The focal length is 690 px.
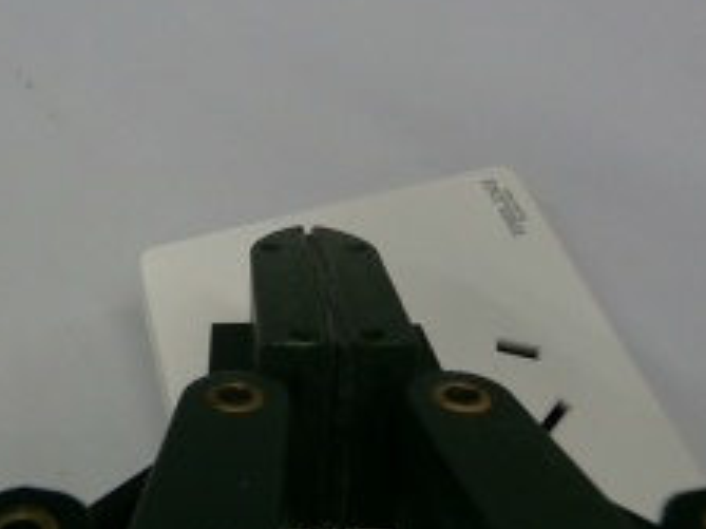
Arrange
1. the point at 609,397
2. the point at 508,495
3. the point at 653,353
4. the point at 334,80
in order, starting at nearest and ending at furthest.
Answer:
the point at 508,495
the point at 609,397
the point at 653,353
the point at 334,80

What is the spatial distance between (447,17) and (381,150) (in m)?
0.06

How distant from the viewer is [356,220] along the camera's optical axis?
0.14m

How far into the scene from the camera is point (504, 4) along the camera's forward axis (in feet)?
0.73

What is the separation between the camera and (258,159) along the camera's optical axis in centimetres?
18.1

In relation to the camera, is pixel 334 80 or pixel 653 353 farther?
pixel 334 80

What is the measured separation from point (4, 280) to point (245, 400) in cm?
10.9

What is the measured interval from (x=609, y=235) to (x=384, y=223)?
6.7 cm

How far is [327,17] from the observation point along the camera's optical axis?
8.39 inches

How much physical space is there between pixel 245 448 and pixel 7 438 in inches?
3.81

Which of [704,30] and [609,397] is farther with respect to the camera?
[704,30]

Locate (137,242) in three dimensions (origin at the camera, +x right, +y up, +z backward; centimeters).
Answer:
(-5.3, 0.5, -16.4)

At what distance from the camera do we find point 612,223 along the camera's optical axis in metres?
0.18

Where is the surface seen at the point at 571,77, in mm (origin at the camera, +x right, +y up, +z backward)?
(62, 55, -210)

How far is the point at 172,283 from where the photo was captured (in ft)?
0.44

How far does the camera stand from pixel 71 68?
0.19 metres

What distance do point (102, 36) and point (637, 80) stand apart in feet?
0.52

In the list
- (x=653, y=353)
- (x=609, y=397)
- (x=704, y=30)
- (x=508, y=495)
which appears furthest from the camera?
(x=704, y=30)

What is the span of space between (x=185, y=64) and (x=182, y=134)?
1.07 inches

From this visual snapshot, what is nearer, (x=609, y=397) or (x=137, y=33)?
(x=609, y=397)

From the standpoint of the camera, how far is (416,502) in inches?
2.88

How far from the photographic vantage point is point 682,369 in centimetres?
16.5

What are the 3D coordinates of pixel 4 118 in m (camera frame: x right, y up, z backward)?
(-0.097, 0.041, -0.178)
